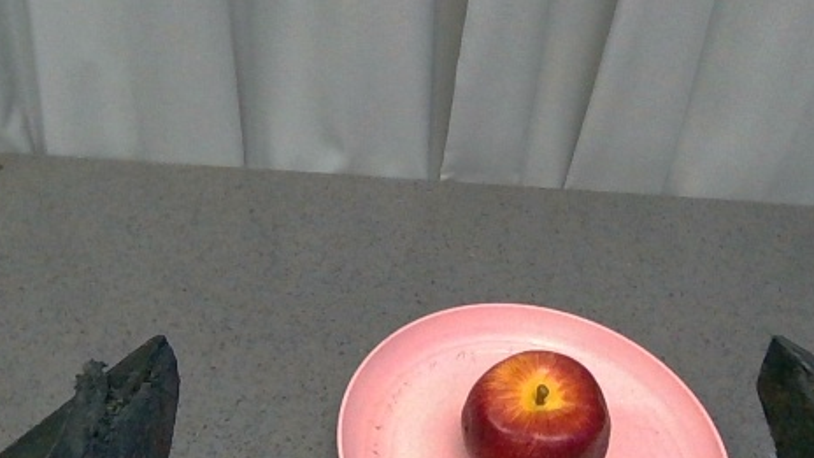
the apple at (535, 413) depth along approach from fingertips = 19 centimetres
the apple at (535, 413) above/below tool axis (wrist cam) = Down 20 centimetres
the apple at (535, 413) left-right relation to gripper = Right
